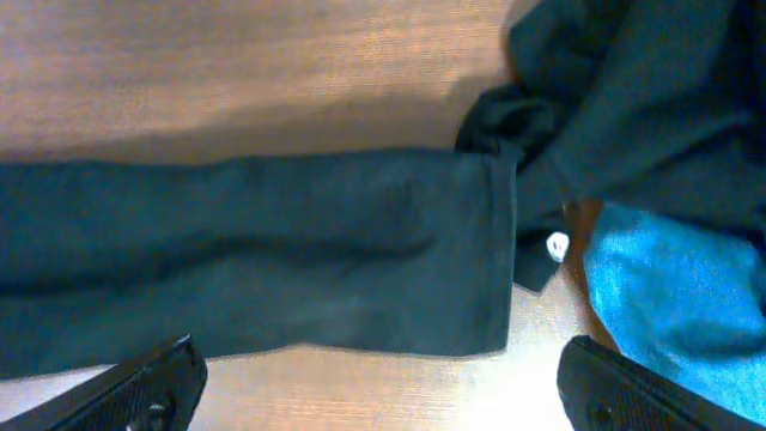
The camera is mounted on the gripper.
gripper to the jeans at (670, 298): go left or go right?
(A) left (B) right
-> (B) right
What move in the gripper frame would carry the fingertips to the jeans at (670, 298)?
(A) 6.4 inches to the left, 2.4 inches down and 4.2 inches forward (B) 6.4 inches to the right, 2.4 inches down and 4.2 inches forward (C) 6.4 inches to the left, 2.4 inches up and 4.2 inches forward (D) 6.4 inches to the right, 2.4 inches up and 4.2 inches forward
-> (B) 6.4 inches to the right, 2.4 inches down and 4.2 inches forward
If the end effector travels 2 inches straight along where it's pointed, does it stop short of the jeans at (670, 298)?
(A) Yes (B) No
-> (A) Yes
